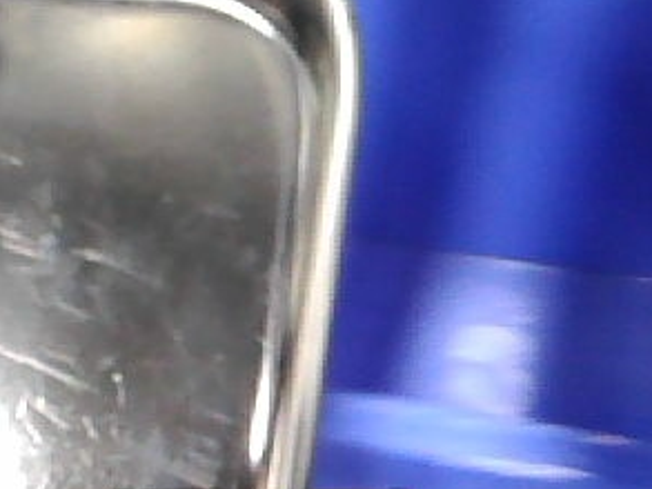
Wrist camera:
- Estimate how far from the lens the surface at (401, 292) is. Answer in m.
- Roughly 0.638 m from the viewpoint.
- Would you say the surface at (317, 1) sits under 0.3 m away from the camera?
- Yes.
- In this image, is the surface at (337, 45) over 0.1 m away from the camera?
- Yes.
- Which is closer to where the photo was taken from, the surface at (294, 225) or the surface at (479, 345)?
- The surface at (294, 225).
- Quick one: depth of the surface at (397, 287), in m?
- It's 0.641 m away.
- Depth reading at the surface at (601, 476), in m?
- 0.255 m from the camera.
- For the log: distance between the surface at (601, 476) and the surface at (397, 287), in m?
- Somewhere around 0.388 m.
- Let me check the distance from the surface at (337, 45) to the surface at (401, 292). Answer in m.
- Around 0.487 m, point to point.
